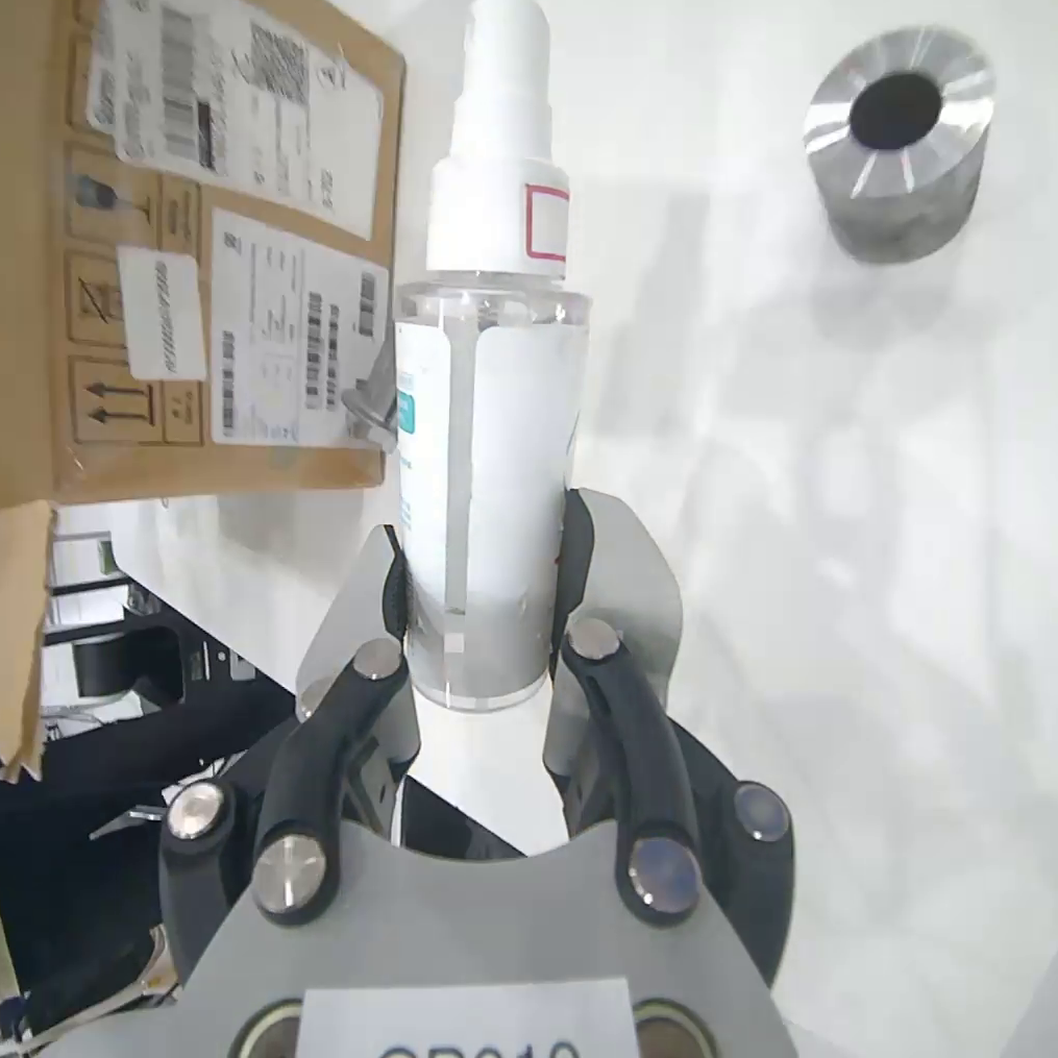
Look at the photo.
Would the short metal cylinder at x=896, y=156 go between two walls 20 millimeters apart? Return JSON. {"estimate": false}
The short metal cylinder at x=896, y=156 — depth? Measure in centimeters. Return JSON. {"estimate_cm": 11}
